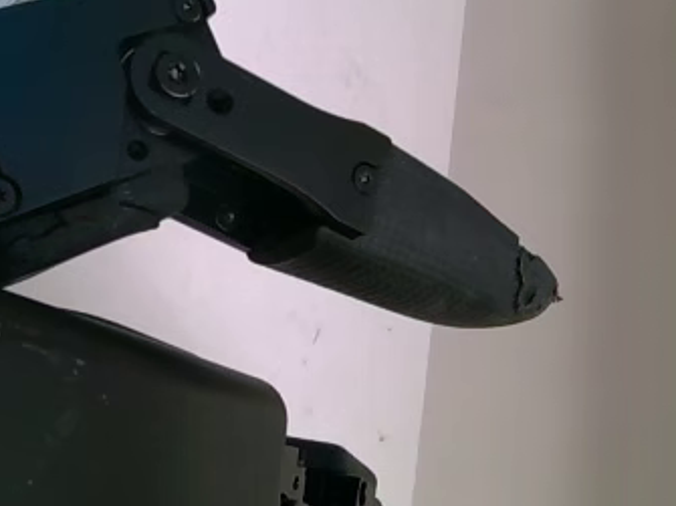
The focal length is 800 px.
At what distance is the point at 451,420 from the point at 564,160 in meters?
0.210

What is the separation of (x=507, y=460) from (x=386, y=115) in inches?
9.97

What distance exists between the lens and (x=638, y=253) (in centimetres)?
58.6

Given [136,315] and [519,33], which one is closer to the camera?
[136,315]

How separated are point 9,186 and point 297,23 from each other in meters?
0.333

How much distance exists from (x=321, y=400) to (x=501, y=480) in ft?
0.643

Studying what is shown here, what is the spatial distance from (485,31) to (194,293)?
422mm

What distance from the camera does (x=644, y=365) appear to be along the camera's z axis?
568mm

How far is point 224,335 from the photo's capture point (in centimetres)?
34.3

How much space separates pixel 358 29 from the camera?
45.7cm

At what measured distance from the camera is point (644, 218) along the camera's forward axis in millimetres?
590

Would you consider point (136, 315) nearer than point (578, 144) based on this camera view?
Yes

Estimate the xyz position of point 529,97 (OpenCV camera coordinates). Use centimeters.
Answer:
(14.7, -12.1, 63.1)

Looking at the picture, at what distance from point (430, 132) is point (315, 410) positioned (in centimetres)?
24.2

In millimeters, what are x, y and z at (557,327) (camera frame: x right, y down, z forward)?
(152, 51, 588)

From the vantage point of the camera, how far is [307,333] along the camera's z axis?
0.420 metres

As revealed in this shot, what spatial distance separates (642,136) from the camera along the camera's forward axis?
0.603 m

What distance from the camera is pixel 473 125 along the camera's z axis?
2.076ft

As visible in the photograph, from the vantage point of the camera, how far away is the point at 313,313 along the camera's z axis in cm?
42.5

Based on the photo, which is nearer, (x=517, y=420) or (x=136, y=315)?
(x=136, y=315)

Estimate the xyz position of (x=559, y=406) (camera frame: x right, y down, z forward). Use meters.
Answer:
(0.149, 0.104, 0.576)
